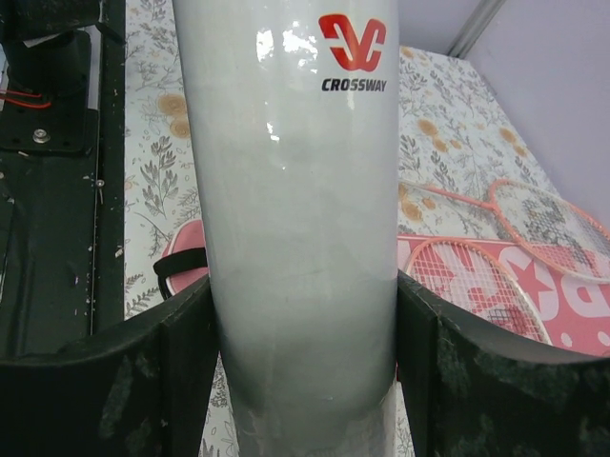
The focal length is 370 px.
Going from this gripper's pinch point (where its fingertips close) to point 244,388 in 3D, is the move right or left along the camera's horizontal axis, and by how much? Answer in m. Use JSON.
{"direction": "left", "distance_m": 0.018}

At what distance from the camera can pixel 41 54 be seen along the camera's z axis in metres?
0.348

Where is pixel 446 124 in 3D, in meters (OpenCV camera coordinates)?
(0.243, -0.191, 0.655)

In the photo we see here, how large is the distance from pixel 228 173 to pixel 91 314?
0.903ft

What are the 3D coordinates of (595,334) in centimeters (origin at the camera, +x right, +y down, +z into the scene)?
(37.1, 13.2, 47.7)

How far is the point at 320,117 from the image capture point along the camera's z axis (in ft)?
0.274

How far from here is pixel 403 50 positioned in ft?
2.473

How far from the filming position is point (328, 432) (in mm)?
111

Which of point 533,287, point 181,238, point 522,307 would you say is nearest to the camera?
point 181,238

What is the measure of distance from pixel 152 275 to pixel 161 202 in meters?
0.082

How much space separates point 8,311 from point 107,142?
19.7cm

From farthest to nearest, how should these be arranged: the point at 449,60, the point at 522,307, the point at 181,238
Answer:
the point at 449,60
the point at 522,307
the point at 181,238

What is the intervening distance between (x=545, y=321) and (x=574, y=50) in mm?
494

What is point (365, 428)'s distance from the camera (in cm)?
11.6

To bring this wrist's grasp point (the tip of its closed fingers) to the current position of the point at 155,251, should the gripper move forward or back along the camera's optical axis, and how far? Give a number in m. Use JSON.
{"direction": "forward", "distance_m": 0.199}

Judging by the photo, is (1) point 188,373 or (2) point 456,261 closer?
(1) point 188,373

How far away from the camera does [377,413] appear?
118 mm

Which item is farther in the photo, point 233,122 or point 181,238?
point 181,238

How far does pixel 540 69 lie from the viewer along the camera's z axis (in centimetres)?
70.0

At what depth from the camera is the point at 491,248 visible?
497 mm

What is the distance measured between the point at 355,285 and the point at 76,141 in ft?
1.254

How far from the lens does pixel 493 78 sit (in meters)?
0.796

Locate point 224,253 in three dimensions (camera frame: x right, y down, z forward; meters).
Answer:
(-0.022, 0.006, 0.099)

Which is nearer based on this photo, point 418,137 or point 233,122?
point 233,122

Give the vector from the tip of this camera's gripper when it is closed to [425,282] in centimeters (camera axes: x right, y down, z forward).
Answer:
(13.5, 3.7, 27.6)

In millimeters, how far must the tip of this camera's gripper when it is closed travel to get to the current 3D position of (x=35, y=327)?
251

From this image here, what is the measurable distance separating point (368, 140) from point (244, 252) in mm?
41
